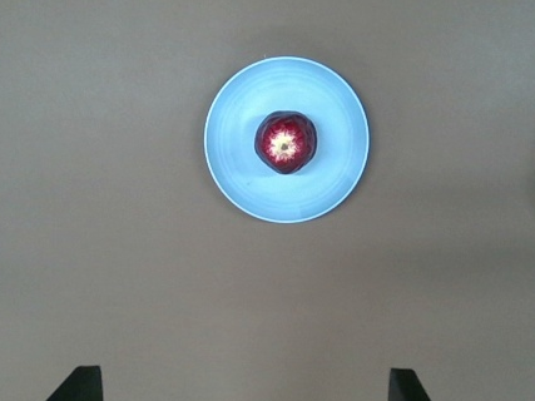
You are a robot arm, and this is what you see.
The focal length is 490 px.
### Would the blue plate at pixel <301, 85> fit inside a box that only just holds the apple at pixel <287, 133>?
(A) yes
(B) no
(B) no

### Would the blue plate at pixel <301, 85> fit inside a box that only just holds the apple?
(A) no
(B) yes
(A) no

